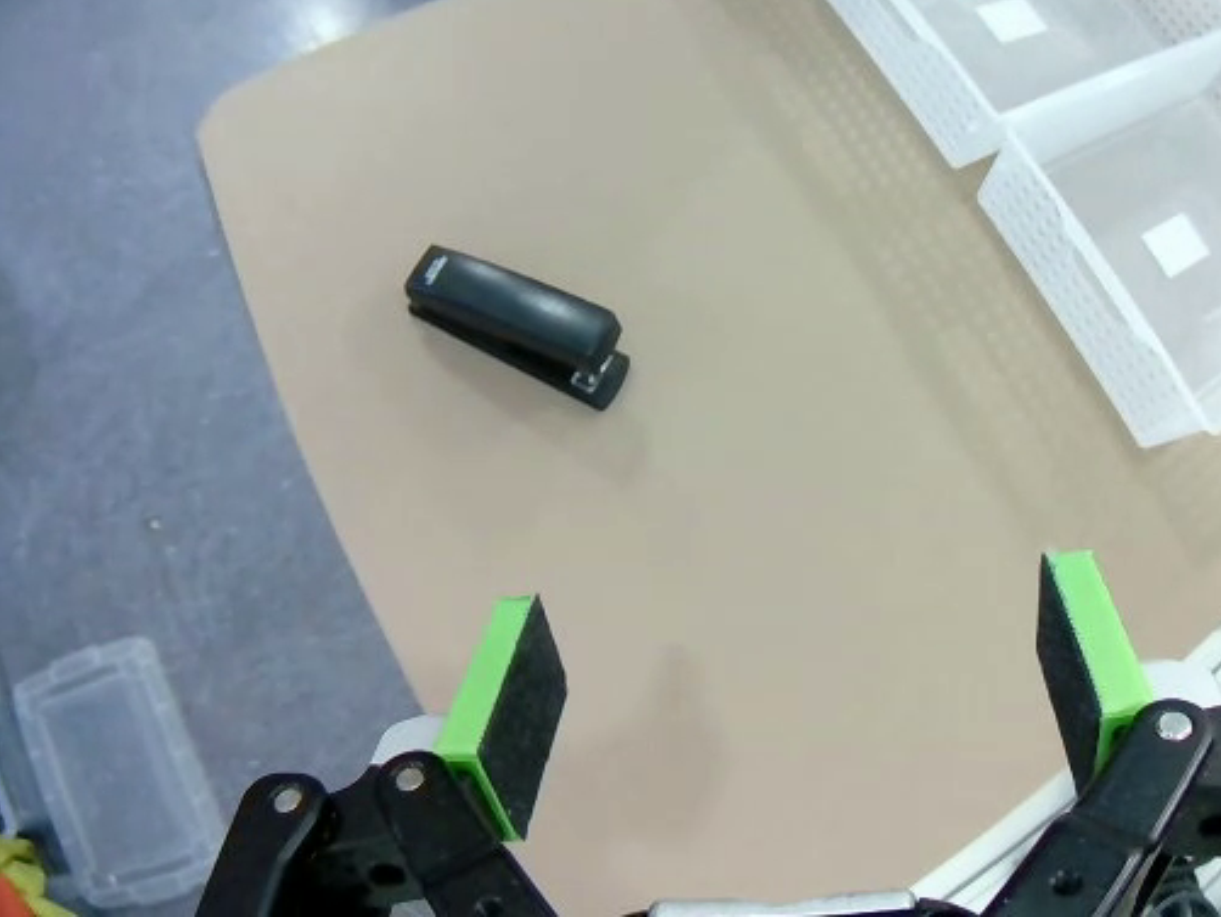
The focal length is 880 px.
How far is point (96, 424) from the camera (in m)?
1.252
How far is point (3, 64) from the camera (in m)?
1.444
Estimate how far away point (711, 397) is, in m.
0.469
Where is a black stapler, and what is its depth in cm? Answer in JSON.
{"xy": [521, 324], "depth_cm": 40.7}
